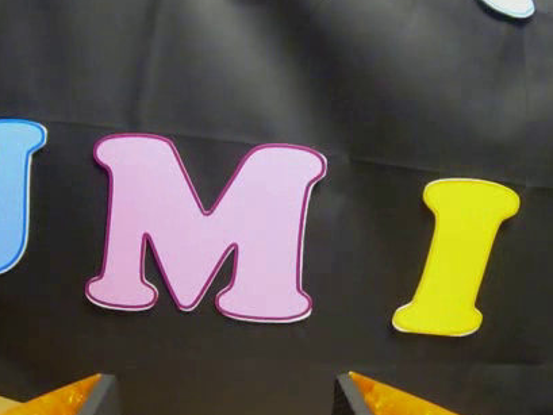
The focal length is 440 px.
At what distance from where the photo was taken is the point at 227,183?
0.636 meters

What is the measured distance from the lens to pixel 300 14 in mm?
642

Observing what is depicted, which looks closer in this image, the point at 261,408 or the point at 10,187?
the point at 10,187

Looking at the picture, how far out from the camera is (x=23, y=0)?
1.946ft

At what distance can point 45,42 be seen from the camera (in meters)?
0.603

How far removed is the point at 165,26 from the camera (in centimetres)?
62.3

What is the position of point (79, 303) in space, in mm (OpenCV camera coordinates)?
(-313, 180, 636)

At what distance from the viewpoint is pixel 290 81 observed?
25.50 inches

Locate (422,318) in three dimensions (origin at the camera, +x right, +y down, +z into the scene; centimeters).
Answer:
(24.0, 20.4, 66.2)

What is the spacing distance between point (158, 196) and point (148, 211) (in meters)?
0.030

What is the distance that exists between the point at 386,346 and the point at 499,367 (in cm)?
24.2

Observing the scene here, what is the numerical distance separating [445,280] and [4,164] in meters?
0.740

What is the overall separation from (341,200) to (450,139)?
0.215m

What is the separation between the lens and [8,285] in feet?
2.038

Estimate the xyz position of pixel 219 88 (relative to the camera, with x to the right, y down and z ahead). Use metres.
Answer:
(-0.083, -0.204, 0.635)

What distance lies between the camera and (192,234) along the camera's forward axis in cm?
63.3

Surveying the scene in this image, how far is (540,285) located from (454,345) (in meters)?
0.197

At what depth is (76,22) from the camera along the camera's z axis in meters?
0.608

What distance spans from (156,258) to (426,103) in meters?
0.505
